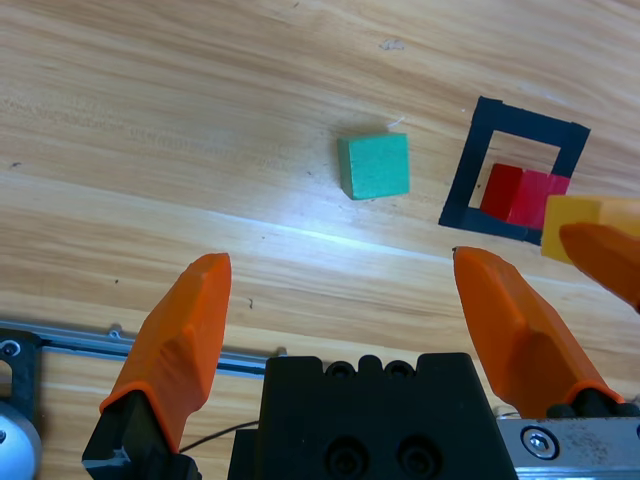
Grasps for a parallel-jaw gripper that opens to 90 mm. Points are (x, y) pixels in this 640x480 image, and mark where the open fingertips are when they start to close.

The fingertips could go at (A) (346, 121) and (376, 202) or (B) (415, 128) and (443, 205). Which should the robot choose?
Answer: A

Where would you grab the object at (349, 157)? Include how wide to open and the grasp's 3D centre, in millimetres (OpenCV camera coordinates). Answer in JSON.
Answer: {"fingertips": [[324, 172], [409, 149]], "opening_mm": 65, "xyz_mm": [35, -61, 289]}

